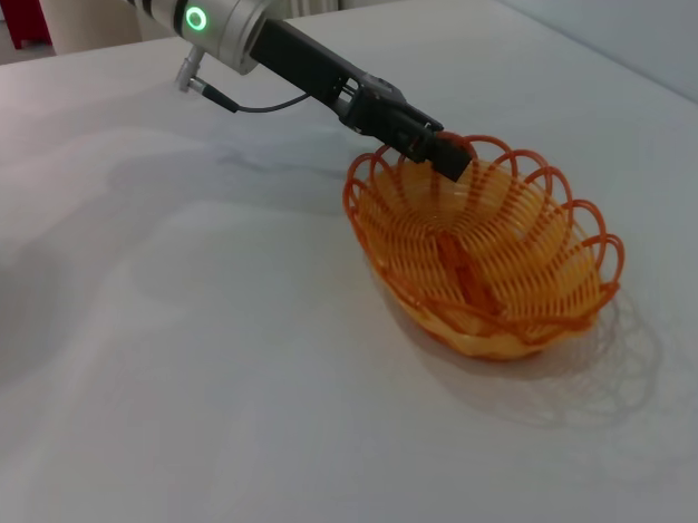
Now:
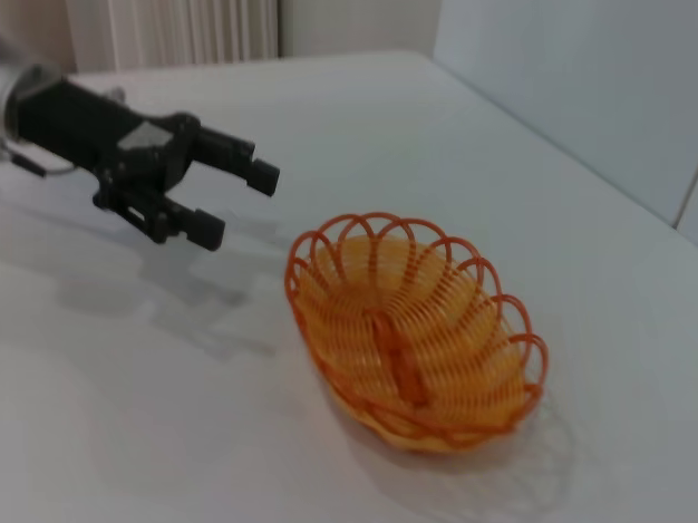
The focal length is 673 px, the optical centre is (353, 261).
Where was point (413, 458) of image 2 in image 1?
[485, 366]
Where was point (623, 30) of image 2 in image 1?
out of view
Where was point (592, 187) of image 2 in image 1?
[672, 104]
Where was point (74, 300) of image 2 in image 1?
[143, 239]
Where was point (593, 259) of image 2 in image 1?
[676, 171]
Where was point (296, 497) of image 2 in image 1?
[365, 404]
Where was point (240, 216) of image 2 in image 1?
[300, 157]
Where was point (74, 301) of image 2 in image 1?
[143, 240]
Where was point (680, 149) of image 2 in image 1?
out of view
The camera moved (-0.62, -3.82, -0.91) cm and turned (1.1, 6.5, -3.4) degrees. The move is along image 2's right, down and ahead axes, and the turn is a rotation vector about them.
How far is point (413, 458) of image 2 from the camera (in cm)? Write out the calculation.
In image 1: (485, 366)
Lens distortion: small
With the camera's turn undone = (485, 366) rotated by (-1.1, -6.5, 3.4) degrees = (401, 383)
Disparity in y = 383 − 458 = -75 px
Pixels from centre = 383 − 261 = 122 px
Depth = (focal length × move down − pixels from centre × move ahead) / disparity = (673 × (-3.82) − 122 × (-0.91)) / (-75) = (-2570.86 − (-111.02)) / (-75) = -2459.84 / (-75) = 32.8 cm
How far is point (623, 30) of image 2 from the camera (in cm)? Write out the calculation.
In image 1: out of view, so can't triangulate
Estimated depth ≈ 53.9 cm
